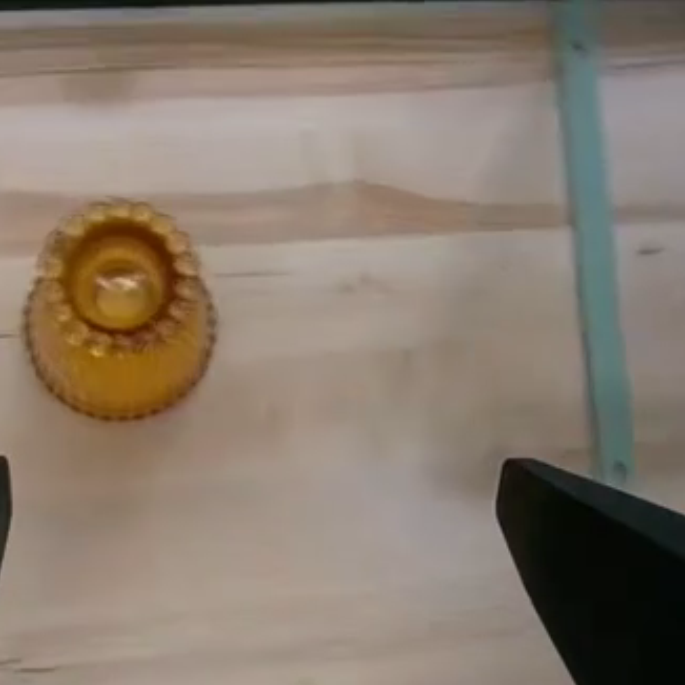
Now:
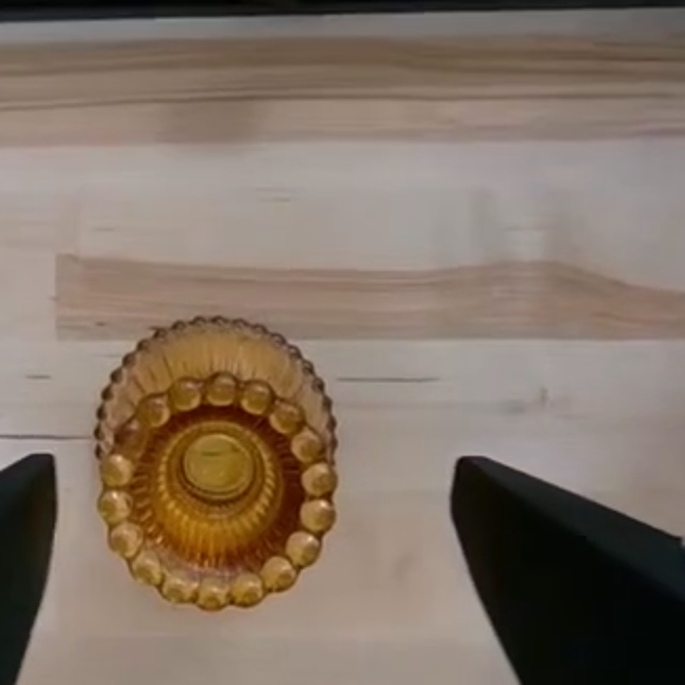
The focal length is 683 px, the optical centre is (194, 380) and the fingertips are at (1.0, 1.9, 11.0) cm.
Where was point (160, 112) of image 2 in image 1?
[58, 81]
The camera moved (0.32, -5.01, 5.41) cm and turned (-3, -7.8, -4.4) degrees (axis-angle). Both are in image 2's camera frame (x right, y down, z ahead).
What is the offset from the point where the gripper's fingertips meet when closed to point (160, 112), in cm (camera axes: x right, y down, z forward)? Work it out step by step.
Match in image 1: (58, 81)
Lens distortion: small
Corrected for the turn = (58, 81) rotated by (3, 7.8, 4.4) degrees = (175, 36)
Parallax in y = 36 - 112 = -76 px
Pixels from centre = 36 - 380 = -344 px
Depth = (focal length * move down - pixels from centre * move ahead) / parallax = (683 * (-5.01) - (-344) * 5.41) / (-76) = (-3421.83 - (-1861.04)) / (-76) = -1560.79 / (-76) = 20.5 cm
Right of the camera = (x - centre x) * depth / focal length = (160 - 194) * 20.5 / 683 = -1.0 cm
Down from the camera = (y - centre y) * depth / focal length = (112 - 380) * 20.5 / 683 = -8.0 cm
Offset = (right, down, depth) - fingertips = (-1.0, -8.0, 20.5) - (1.0, 1.9, 11.0) = (-2.0, -9.9, 9.5) cm
Between the fingers? no
